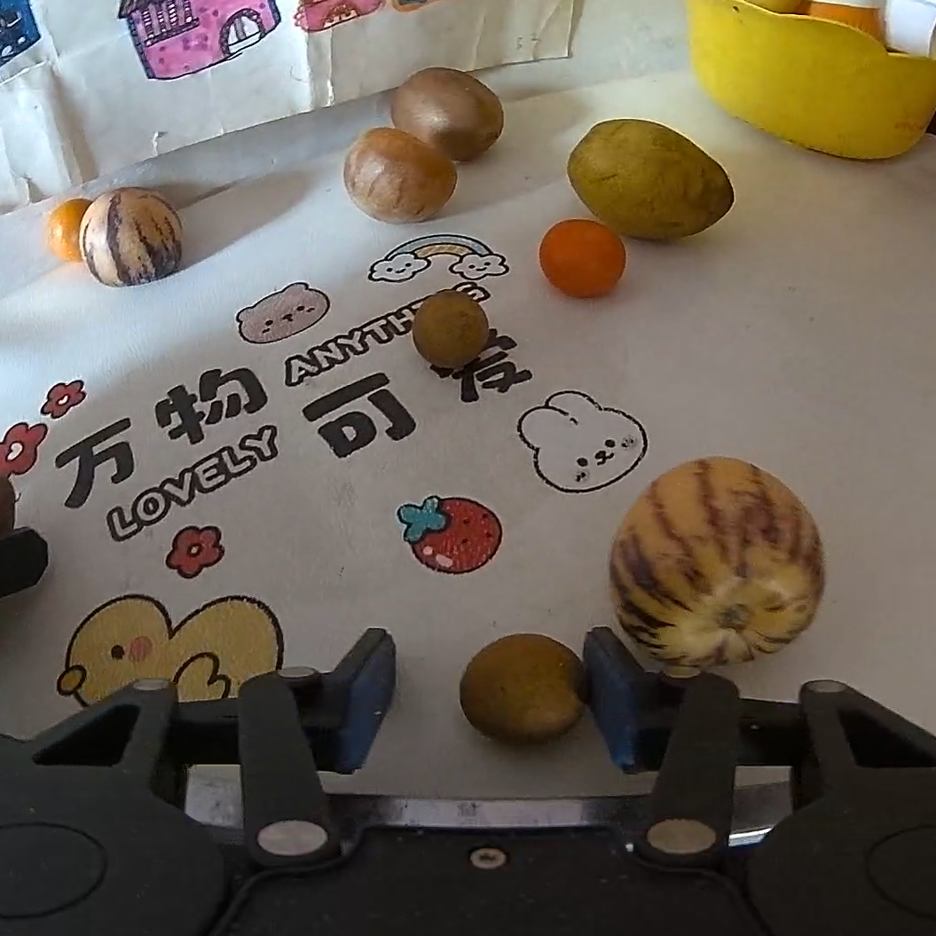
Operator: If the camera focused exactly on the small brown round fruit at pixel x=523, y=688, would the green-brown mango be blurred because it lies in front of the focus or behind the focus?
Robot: behind the focus
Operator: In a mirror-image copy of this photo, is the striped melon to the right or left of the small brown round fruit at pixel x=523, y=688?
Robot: left
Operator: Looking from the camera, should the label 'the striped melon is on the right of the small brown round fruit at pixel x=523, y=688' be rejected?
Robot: no
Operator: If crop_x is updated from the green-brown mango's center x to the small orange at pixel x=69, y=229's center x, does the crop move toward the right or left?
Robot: left
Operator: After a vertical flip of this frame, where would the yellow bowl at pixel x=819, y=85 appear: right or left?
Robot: right
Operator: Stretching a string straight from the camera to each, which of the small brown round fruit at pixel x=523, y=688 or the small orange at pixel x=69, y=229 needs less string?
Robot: the small brown round fruit
